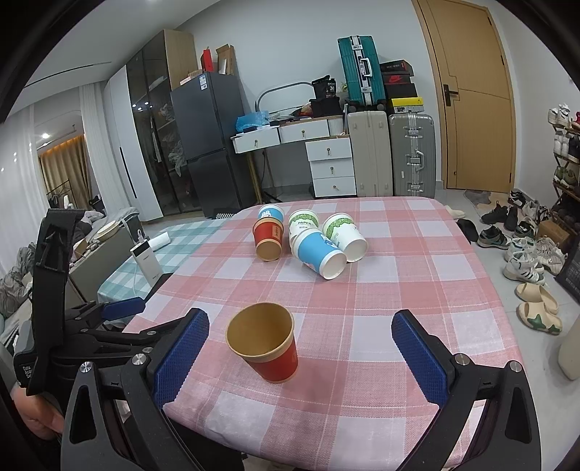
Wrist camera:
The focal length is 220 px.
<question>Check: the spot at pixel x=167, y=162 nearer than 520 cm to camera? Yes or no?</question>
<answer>yes</answer>
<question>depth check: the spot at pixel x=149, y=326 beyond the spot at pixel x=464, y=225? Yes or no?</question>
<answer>no</answer>
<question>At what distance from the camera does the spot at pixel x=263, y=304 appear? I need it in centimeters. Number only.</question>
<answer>24.3</answer>
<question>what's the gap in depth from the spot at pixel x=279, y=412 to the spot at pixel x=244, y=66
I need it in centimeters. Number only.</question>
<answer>148.3</answer>
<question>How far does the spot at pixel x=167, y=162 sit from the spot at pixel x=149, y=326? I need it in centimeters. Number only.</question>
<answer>245.8</answer>
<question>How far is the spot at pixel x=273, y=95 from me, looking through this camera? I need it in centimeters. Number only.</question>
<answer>178.2</answer>
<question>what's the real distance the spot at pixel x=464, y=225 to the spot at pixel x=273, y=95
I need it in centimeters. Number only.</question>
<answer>201.0</answer>
